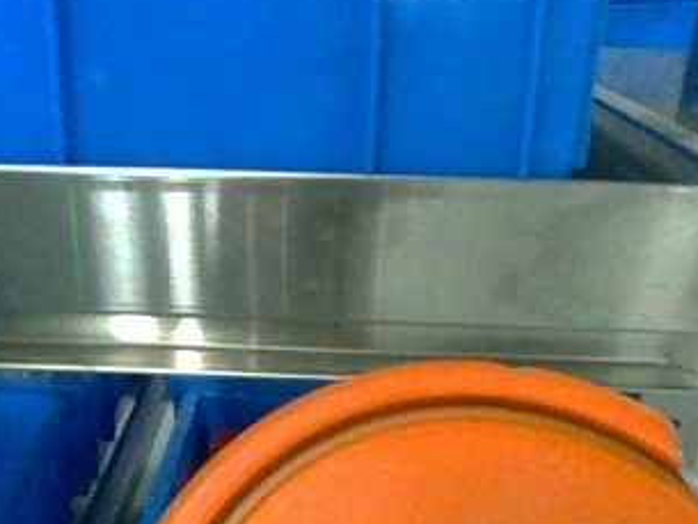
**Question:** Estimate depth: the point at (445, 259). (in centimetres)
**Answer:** 40.8 centimetres.

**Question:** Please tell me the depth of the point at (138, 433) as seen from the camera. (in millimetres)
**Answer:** 1199 millimetres.

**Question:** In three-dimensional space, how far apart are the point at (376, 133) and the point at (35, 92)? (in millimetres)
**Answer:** 148 millimetres.

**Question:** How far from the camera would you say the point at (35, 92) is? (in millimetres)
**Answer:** 397 millimetres.

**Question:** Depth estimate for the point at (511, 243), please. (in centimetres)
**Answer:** 40.8 centimetres.

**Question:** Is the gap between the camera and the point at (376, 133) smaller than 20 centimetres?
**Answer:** No.

